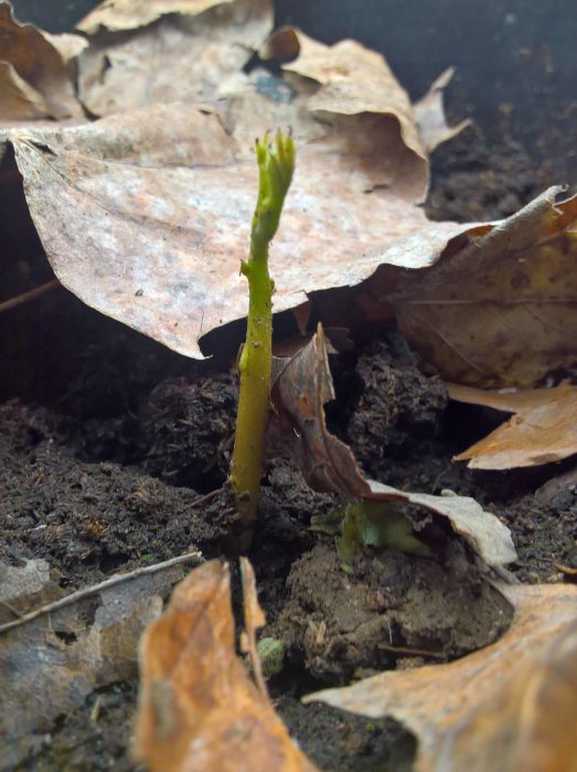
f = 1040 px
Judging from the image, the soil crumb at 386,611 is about 1 inch long.
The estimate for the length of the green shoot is 2 inches.
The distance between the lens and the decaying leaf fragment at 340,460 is 5 inches.
